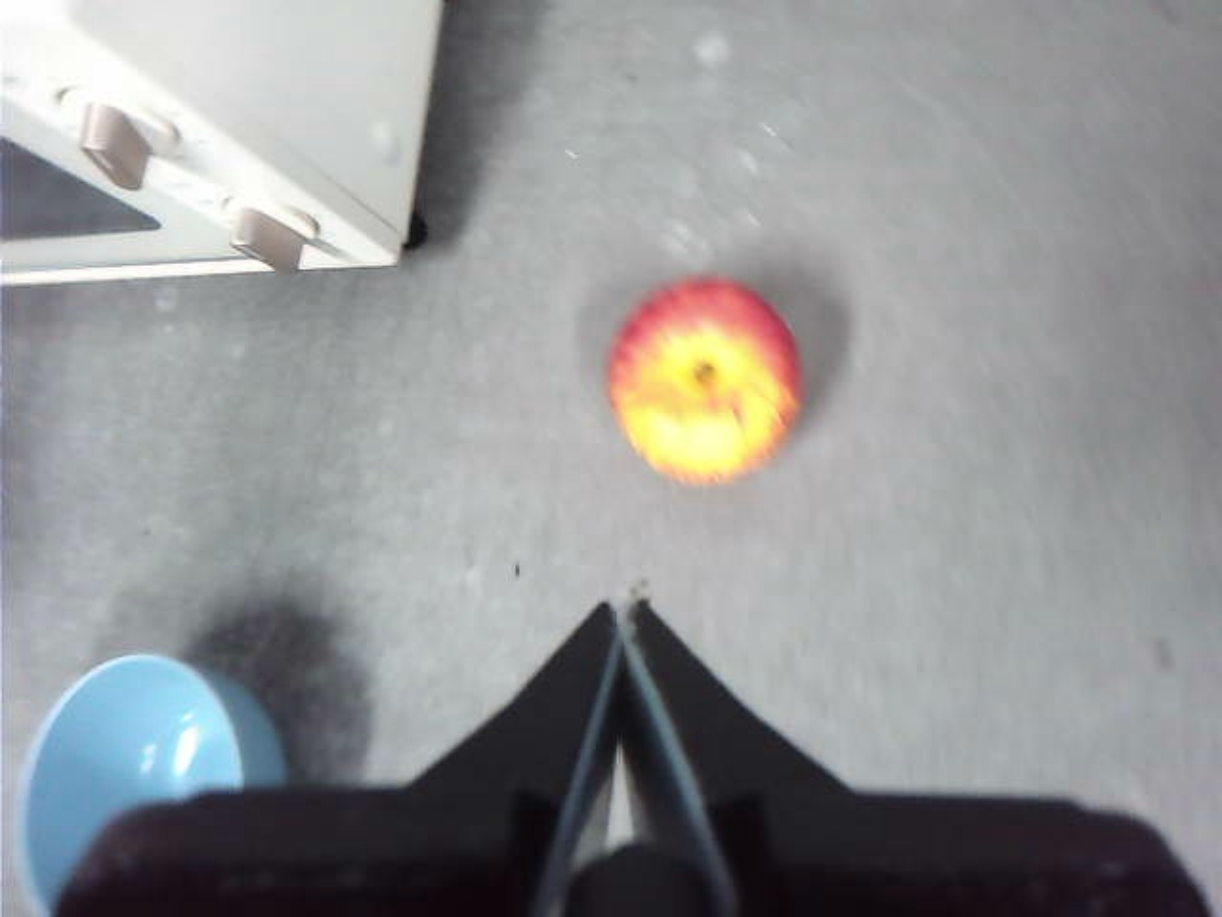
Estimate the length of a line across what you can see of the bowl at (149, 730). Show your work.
Actual size ≈ 11.3 cm
Edges: (22, 818), (245, 693)
Apparent size = √((245 - 22)² + (818 - 693)²) = 256 px
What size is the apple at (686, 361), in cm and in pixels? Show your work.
Actual size ≈ 7.3 cm
Edges: (636, 310), (775, 450)
Apparent size = √((775 - 636)² + (450 - 310)²) = 197 px
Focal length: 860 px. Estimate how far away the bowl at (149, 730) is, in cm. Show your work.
Distance = focal length × actual size / apparent size = 860 × 11.3 / 256 = 38.0 cm
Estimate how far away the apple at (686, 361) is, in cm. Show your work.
Distance = focal length × actual size / apparent size = 860 × 7.3 / 197 = 31.9 cm
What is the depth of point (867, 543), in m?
0.336
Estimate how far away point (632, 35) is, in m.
0.422
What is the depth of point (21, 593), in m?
0.475
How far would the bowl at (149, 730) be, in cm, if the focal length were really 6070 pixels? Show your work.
Distance = focal length × actual size / apparent size = 6070 × 11.3 / 256 = 267.9 cm
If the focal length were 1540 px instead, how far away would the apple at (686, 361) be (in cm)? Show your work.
Distance = focal length × actual size / apparent size = 1540 × 7.3 / 197 = 57.1 cm
